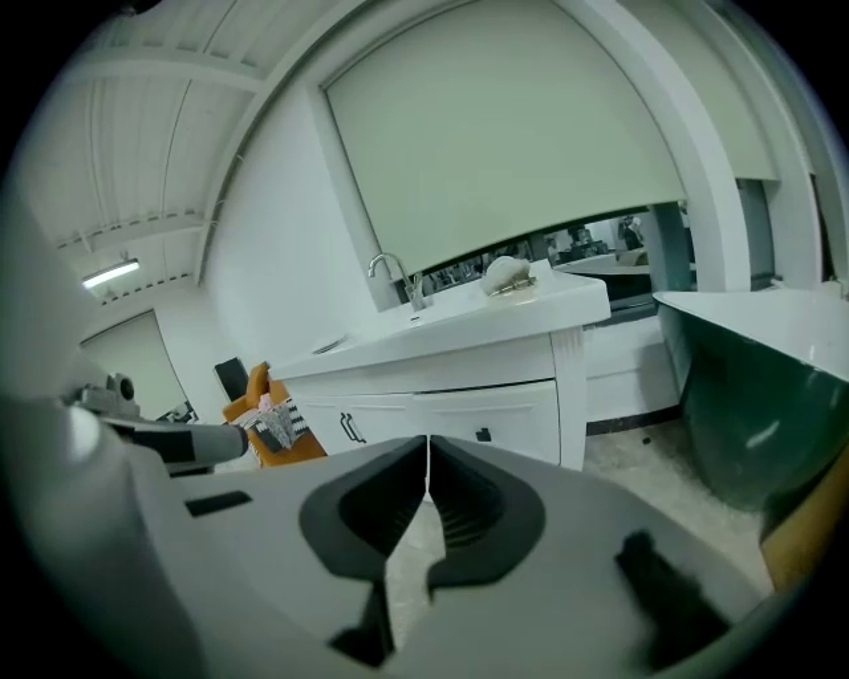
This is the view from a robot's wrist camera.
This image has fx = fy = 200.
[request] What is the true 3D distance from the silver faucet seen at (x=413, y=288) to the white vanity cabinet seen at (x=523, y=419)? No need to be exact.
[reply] 25in.
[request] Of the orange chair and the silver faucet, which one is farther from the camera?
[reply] The orange chair.
